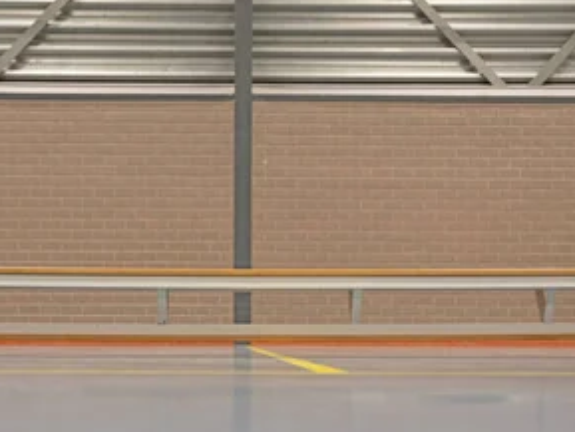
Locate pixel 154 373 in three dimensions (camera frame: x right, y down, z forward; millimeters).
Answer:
(-904, 1065, 7381)

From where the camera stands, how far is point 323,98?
35.4ft

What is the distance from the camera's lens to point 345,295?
35.9 feet

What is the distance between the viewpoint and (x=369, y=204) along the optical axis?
1084cm

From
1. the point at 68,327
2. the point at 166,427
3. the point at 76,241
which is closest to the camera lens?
the point at 166,427

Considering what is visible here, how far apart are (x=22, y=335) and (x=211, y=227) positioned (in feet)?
10.0

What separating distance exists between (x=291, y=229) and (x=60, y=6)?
3.18 meters

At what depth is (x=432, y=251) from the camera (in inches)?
428

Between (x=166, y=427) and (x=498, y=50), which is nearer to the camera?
(x=166, y=427)

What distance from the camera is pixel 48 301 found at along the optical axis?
1070 centimetres

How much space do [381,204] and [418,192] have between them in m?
0.39

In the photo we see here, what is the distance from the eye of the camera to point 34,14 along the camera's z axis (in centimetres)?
1085

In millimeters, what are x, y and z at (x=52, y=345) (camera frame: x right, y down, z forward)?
(-2258, 1243, 10444)

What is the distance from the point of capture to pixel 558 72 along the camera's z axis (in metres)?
11.2

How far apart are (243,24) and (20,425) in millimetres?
6389

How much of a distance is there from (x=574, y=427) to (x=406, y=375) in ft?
7.98

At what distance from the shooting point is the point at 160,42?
433 inches

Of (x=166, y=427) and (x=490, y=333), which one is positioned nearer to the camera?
(x=166, y=427)

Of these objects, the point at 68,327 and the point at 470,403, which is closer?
the point at 470,403

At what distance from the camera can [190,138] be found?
35.1ft

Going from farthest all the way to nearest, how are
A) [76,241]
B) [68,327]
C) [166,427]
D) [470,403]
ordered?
[76,241]
[68,327]
[470,403]
[166,427]

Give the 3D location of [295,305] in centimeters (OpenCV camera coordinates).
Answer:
(8, 89, 1085)

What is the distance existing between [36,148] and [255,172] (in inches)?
85.1
